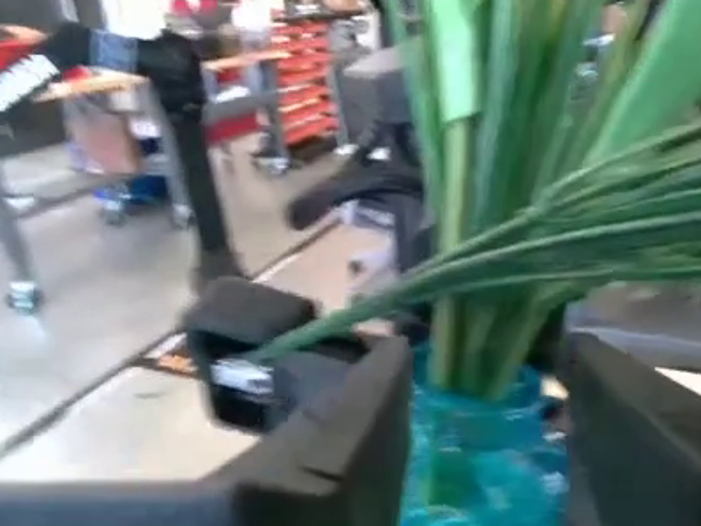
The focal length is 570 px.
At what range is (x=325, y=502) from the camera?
53 millimetres

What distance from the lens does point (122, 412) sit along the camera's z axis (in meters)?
2.25

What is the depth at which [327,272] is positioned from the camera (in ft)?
10.63

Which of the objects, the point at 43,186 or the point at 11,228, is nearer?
the point at 11,228

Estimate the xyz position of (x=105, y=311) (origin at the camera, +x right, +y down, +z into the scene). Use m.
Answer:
(-1.218, 0.246, 3.064)

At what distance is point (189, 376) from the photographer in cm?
240.3

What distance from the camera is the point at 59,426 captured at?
2.23 m

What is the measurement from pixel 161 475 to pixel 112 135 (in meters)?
2.52

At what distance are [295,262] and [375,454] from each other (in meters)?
3.37

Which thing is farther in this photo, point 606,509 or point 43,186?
point 43,186

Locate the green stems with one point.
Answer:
[474, 187]

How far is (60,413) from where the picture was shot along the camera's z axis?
231.3 centimetres

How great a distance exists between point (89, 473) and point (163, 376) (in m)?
0.54

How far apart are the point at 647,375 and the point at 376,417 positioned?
0.04 m

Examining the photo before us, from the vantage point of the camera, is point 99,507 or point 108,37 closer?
point 99,507

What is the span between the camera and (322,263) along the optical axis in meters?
3.35

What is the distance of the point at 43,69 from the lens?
0.60m

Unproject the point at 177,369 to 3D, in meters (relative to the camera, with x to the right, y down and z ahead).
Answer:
(-0.698, 0.440, 2.461)
